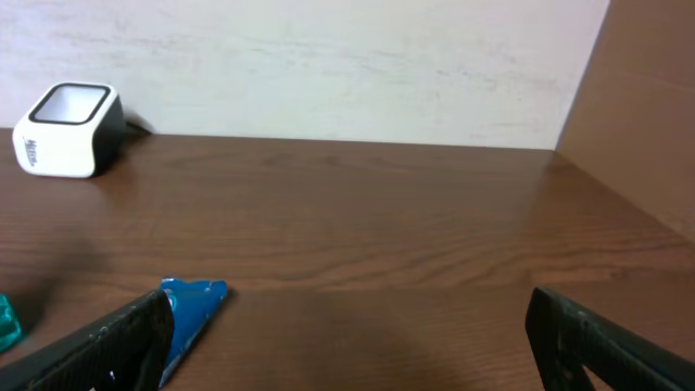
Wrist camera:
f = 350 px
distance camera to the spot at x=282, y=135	602 mm.
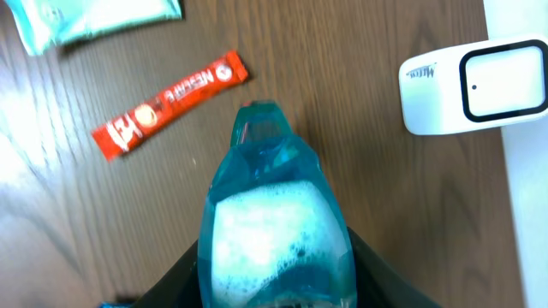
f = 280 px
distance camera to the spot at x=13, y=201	241 mm.
